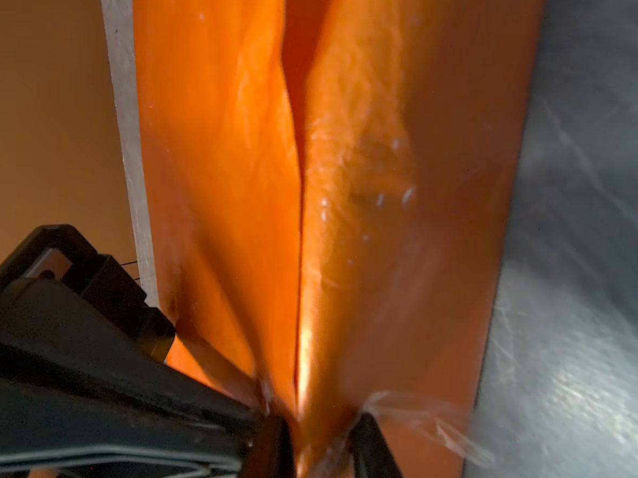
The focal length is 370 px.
* **distance, fingertips to the wrapping paper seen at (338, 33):** 0.09 m
